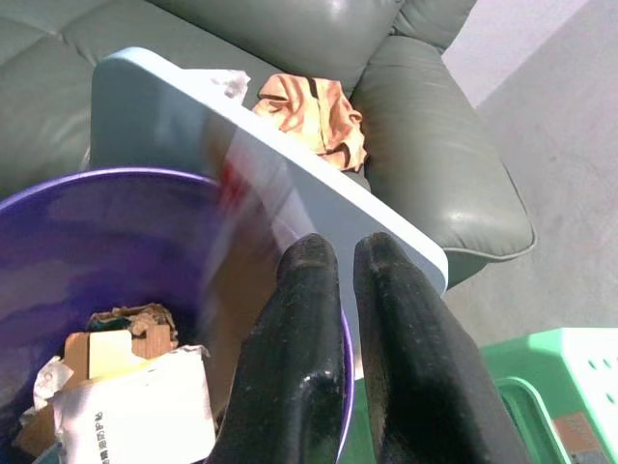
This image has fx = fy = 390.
The camera sees point [354, 67] at a depth of 90.1 cm.
Of the two, point [124, 375] and point [569, 67], the one nearest the camera is point [124, 375].
The distance from the camera to point [166, 292] is 45.9 cm.
Looking through the camera, point [293, 278] is about 7.4 cm away.
Measured from the camera, point [276, 70] is 86.2 cm away.
The distance of point [569, 67] from point [276, 70] is about 83.1 cm.
